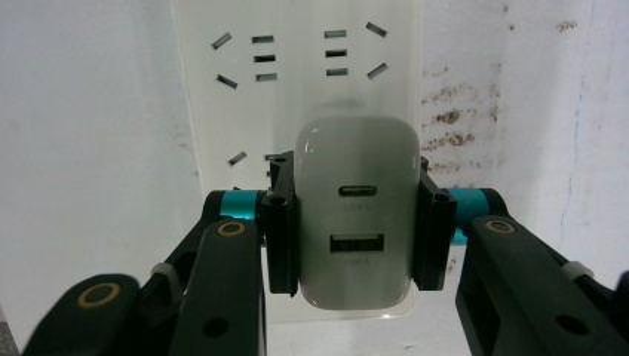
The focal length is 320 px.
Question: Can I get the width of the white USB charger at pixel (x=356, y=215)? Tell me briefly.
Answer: About 0.032 meters, judging by the image.

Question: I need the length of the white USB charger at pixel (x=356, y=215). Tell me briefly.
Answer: It's about 0.056 meters long.

